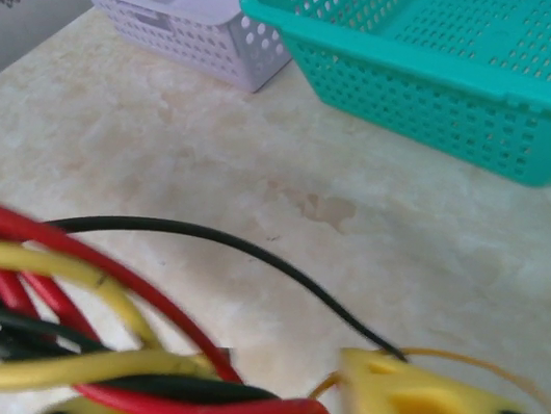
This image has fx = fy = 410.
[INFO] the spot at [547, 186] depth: 0.26 m
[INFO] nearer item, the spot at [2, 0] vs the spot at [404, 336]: the spot at [404, 336]
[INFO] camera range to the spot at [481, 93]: 0.19 m
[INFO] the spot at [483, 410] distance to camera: 0.06 m
